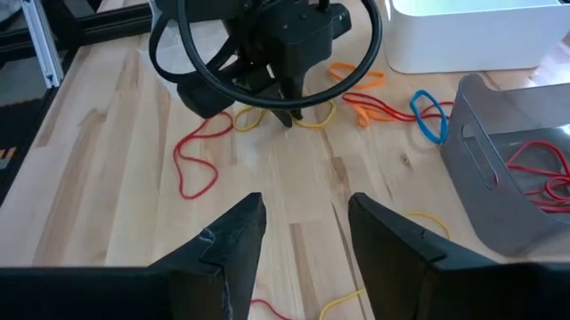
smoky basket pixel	(508,178)
